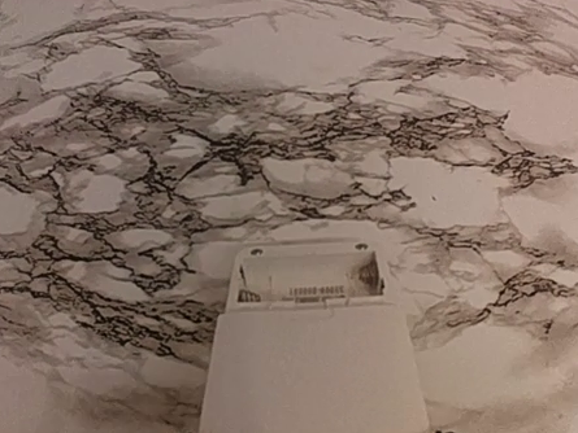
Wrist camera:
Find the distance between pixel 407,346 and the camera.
roughly 10.5 centimetres
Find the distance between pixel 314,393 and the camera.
roughly 9.5 centimetres
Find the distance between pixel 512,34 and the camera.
roughly 30.5 centimetres
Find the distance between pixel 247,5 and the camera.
roughly 27.8 centimetres
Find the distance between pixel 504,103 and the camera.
roughly 24.4 centimetres
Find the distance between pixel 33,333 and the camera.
roughly 13.8 centimetres
